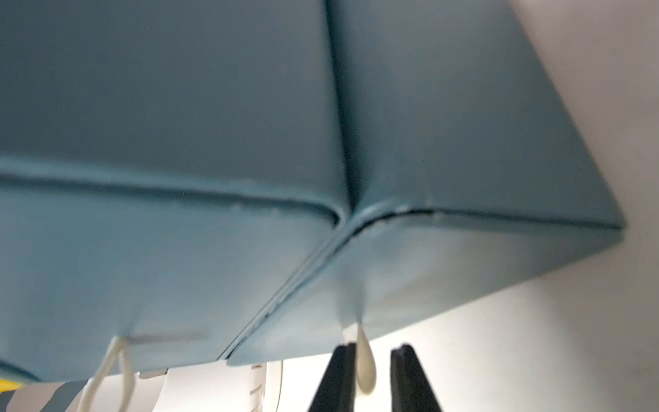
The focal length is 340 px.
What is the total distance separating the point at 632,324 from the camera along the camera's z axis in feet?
0.264

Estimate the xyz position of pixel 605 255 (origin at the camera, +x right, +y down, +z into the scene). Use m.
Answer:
(0.076, 0.013, 0.086)

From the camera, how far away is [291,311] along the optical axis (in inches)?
3.78

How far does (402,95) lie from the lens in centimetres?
5.7

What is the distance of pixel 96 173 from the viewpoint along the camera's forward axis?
0.037 meters

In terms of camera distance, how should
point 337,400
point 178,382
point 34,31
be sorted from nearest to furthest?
point 34,31 → point 337,400 → point 178,382

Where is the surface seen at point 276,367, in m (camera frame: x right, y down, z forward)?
(-0.051, 0.151, 0.372)

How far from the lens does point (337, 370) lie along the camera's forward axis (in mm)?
85

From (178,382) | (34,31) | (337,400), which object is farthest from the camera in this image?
(178,382)

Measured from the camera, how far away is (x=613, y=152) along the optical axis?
84 millimetres

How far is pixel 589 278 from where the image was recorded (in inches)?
3.55

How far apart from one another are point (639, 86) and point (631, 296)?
51 millimetres

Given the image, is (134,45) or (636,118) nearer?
(134,45)

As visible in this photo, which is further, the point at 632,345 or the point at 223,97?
the point at 632,345

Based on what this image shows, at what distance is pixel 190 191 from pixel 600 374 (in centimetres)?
11.0

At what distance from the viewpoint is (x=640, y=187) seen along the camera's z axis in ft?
0.256

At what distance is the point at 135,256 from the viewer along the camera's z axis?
2.14 inches

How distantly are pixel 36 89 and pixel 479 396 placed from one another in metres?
0.146

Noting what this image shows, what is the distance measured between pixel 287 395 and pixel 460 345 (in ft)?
0.861

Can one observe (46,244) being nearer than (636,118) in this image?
Yes

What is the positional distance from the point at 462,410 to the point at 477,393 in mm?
12

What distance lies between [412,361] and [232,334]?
61mm

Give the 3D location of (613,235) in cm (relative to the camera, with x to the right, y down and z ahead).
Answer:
(7.0, 0.7, 7.6)
